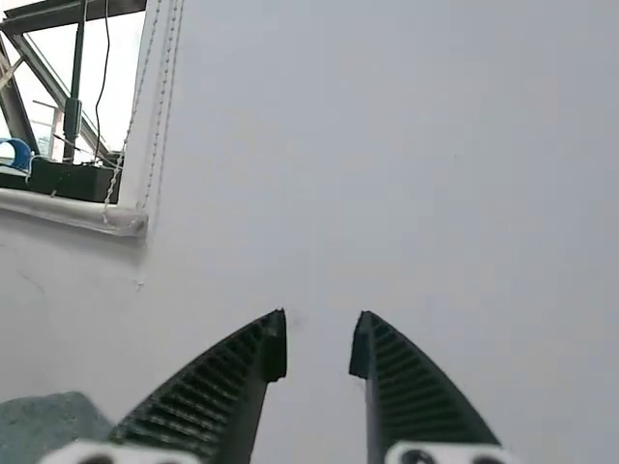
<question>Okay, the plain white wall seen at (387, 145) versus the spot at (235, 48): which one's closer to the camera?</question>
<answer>the plain white wall seen at (387, 145)</answer>
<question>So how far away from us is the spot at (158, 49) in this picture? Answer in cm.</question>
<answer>56 cm</answer>
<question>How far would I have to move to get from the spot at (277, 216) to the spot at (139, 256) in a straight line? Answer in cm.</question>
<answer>21 cm</answer>
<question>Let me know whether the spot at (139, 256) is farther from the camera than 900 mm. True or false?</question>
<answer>false</answer>
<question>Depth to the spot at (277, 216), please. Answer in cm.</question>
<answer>45 cm</answer>
